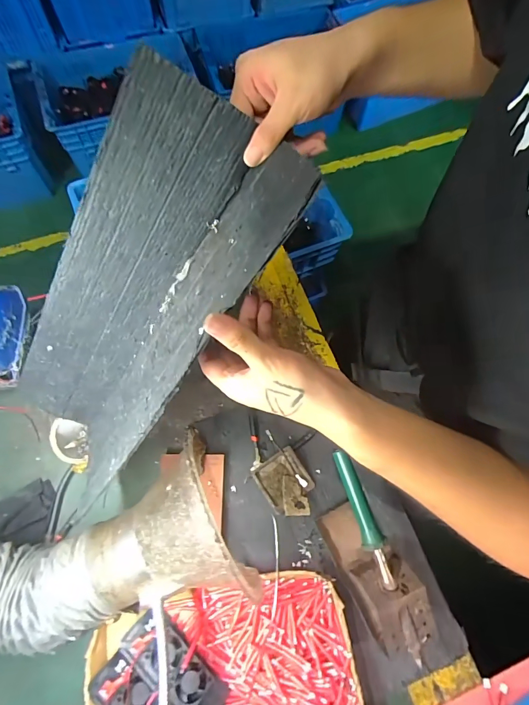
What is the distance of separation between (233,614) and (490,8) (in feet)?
2.220

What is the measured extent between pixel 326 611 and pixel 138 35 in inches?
81.69

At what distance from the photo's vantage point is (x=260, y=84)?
293 millimetres

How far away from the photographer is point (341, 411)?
0.917ft

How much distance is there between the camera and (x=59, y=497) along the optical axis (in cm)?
53.2

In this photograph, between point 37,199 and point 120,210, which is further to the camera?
point 37,199

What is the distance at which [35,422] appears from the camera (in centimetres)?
56.6

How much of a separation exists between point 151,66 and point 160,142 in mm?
49

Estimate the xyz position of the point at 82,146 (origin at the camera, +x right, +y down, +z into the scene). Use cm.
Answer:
(-71.5, -81.0, 144.5)

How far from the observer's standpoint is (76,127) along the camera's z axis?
1.375m

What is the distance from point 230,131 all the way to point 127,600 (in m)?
0.488

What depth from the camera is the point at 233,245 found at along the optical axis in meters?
0.332

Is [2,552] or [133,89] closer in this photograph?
[133,89]

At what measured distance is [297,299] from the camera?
660mm

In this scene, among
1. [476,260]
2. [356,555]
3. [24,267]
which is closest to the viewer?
[476,260]

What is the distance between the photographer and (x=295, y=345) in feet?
2.072

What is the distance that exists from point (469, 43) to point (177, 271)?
33.7 centimetres

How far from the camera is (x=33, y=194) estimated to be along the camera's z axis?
1.564 metres

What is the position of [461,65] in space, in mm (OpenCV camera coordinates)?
(179, -262, 335)

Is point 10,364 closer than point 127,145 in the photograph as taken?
No

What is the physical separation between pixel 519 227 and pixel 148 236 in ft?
1.024

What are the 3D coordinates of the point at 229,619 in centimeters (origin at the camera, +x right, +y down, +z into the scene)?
(-4.5, 34.4, 47.3)

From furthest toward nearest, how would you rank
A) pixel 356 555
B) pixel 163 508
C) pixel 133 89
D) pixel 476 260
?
1. pixel 356 555
2. pixel 163 508
3. pixel 476 260
4. pixel 133 89
